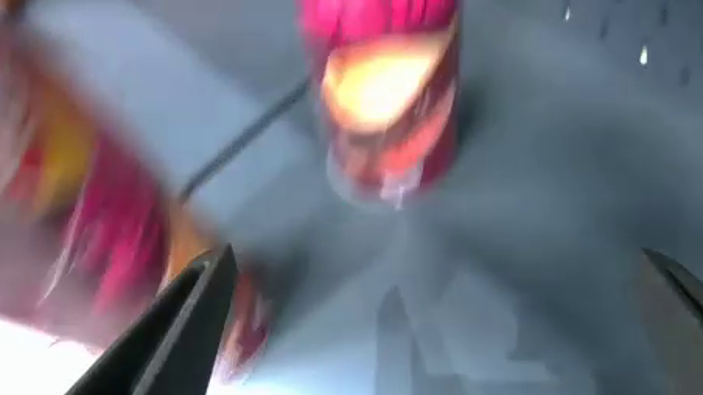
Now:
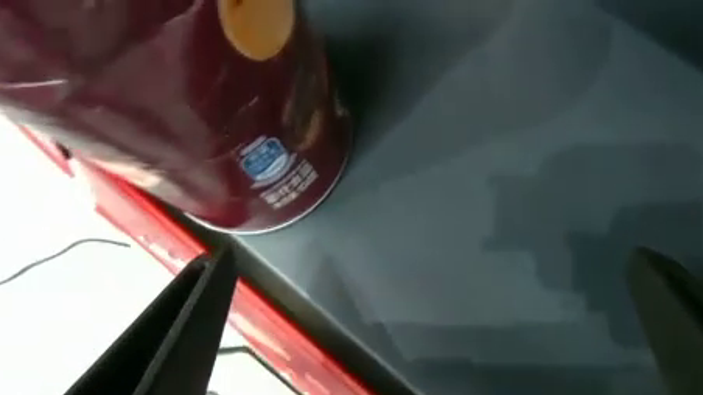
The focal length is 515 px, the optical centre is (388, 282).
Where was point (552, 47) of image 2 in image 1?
[412, 261]
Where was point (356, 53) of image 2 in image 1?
[277, 256]
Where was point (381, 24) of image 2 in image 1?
[297, 237]
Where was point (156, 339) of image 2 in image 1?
on the gripper
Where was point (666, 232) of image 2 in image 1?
out of view
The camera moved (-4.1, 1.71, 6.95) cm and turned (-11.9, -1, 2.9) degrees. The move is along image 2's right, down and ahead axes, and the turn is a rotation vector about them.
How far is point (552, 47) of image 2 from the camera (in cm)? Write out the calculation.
Same point in image 1: (412, 261)
Lens distortion: small
Without the rotation = (412, 261) rotated by (11.9, 1, -2.9) degrees = (418, 150)
Shift in x = 418 - 552 = -134 px
Pixels from centre = 418 - 388 = 30 px
Depth = (focal length * move right - pixels from centre * move ahead) / shift = (515 * (-4.1) - 30 * 6.95) / (-134) = (-2111.5 - 208.5) / (-134) = -2320 / (-134) = 17.3 cm
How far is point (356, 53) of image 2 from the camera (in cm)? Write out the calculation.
Same point in image 1: (277, 256)
Lens distortion: small
Without the rotation = (277, 256) rotated by (11.9, 1, -2.9) degrees = (279, 152)
Shift in y = 152 - 53 = 99 px
Pixels from centre = 152 - 282 = -130 px
Depth = (focal length * move down - pixels from centre * move ahead) / shift = (515 * 1.71 - (-130) * 6.95) / 99 = (880.65 - (-903.5)) / 99 = 1784.15 / 99 = 18.0 cm
